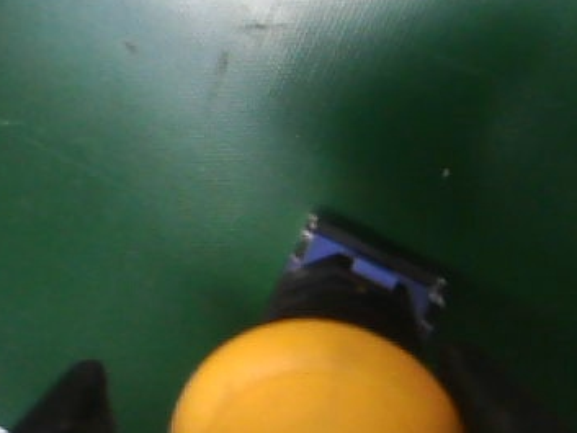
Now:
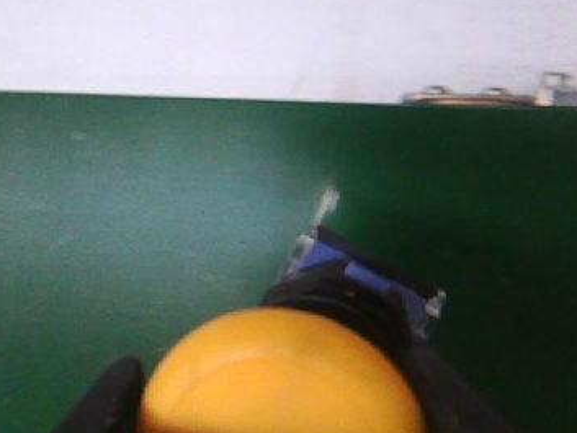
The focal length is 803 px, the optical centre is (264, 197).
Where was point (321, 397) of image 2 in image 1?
moved
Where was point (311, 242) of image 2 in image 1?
moved
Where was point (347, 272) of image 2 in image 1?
moved
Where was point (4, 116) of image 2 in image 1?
out of view
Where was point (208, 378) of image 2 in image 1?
moved
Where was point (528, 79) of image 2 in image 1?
out of view
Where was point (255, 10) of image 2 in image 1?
out of view
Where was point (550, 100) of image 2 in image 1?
out of view
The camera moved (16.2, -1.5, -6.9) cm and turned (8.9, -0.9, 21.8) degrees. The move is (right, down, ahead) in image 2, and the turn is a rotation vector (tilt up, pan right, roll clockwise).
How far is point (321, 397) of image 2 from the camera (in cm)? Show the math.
Same point in image 1: it moved, so can't triangulate
Depth ~ 9.3 cm
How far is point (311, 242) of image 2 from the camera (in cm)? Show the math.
Same point in image 1: it moved, so can't triangulate
Depth ~ 14.9 cm
